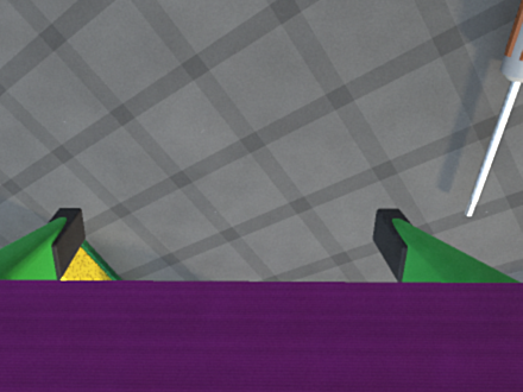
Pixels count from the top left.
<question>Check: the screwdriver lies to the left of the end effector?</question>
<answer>no</answer>
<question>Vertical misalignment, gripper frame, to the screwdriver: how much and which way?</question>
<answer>up by 5.0cm</answer>
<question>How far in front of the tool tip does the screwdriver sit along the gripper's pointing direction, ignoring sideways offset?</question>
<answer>2.9cm</answer>
